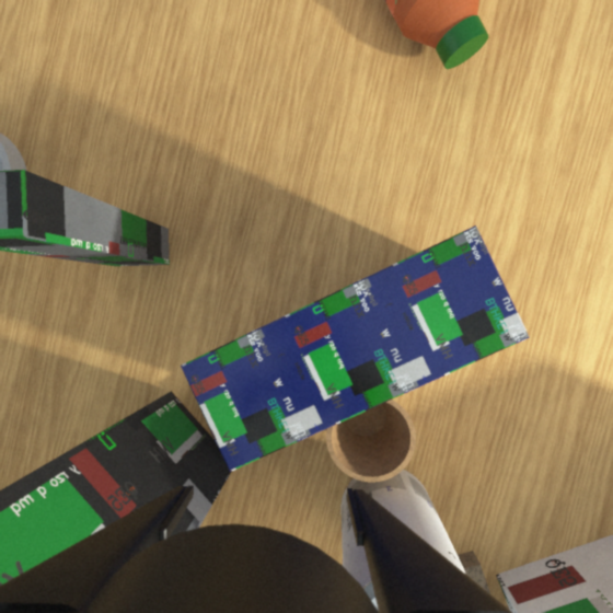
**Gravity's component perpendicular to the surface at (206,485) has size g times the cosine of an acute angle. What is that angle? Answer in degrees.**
Approx. 90 deg.

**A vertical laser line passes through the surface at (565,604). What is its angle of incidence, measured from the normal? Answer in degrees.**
Approx. 90 deg.

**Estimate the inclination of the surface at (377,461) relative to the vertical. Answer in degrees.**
Approx. 10 deg.

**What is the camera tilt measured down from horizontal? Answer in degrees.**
Approx. 86 deg.

